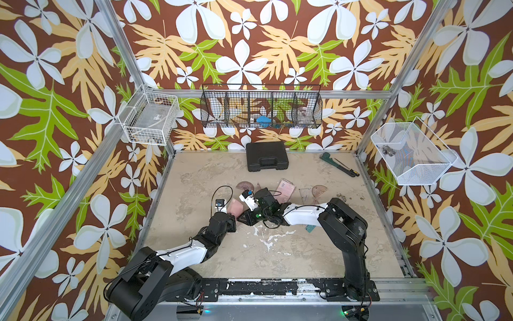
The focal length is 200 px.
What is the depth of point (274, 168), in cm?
112.0
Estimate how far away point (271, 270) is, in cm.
81.1
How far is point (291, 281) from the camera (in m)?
0.786
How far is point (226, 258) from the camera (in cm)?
83.7
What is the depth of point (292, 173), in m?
1.137
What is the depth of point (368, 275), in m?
0.657
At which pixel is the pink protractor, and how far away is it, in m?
(317, 190), 1.053 m
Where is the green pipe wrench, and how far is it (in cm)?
(325, 156), 119.5 cm
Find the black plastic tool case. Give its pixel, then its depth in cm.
(260, 155), 117.1 cm
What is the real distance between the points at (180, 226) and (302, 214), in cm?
60.9
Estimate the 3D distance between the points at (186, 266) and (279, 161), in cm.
71.3
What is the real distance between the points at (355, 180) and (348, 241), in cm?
69.3
